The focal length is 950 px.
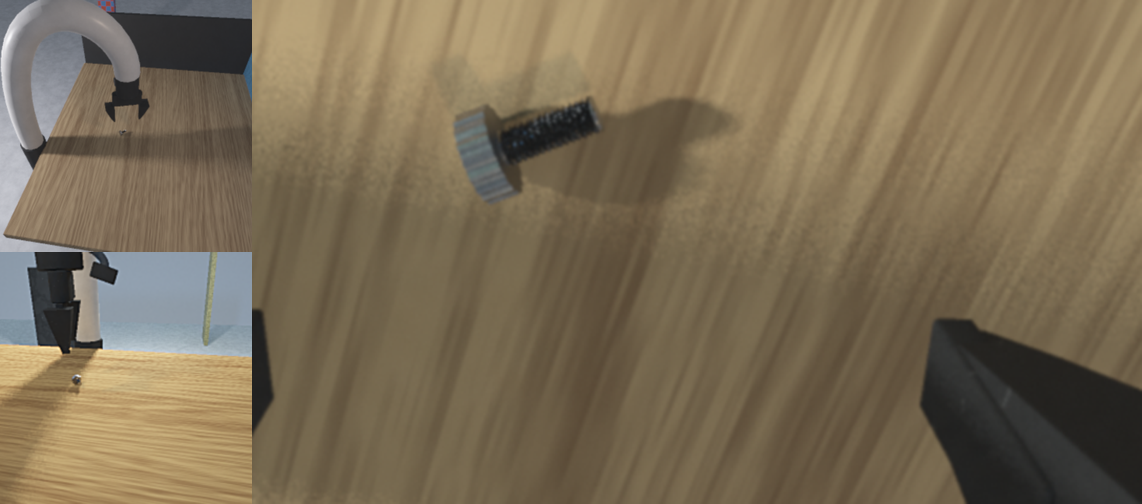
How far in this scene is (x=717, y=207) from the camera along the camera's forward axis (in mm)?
205

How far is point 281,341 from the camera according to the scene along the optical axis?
8.27 inches

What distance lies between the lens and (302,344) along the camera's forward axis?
0.211 meters

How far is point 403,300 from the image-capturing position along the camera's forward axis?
0.208m

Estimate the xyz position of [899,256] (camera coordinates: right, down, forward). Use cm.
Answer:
(4.4, 0.1, 21.2)

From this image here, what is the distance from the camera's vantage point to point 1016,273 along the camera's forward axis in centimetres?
21.6

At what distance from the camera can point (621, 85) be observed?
19.3cm

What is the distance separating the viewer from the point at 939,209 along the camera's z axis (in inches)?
8.21

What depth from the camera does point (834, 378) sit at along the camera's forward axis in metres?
0.223

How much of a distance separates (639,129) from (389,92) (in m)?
0.052

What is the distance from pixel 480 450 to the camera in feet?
0.737

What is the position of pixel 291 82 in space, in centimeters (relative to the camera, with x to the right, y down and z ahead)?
(-8.3, -3.4, 18.7)

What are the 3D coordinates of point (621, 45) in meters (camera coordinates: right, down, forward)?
(-0.015, -0.042, 0.189)
